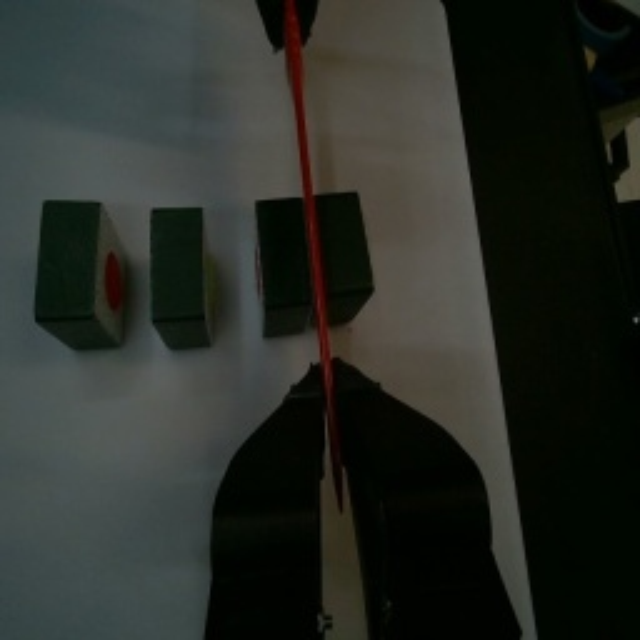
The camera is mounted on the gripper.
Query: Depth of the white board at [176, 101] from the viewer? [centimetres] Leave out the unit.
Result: 19.7
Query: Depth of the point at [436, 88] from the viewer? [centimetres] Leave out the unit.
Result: 22.5
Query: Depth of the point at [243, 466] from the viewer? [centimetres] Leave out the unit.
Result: 8.1
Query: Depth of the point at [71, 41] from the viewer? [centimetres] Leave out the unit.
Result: 19.6
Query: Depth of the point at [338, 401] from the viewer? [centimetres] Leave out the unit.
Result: 11.4
